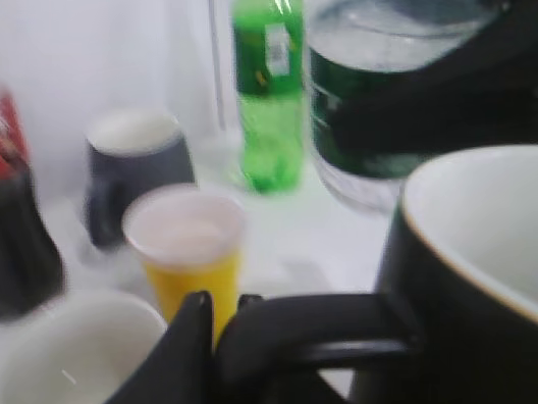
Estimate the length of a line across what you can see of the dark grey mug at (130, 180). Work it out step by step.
Real span: about 8.5 cm
Edges: (90, 180), (195, 180)
Span in the image = 195 - 90 = 105 px
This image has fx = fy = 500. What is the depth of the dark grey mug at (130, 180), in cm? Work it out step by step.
Distance from the camera = focal length * real span / span in the image = 500 * 8.5 / 105 = 40.5 cm
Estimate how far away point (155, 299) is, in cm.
35.8
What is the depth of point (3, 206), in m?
0.307
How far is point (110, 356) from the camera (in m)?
0.254
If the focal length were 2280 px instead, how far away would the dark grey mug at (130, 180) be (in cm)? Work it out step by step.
Distance from the camera = focal length * real span / span in the image = 2280 * 8.5 / 105 = 184.6 cm
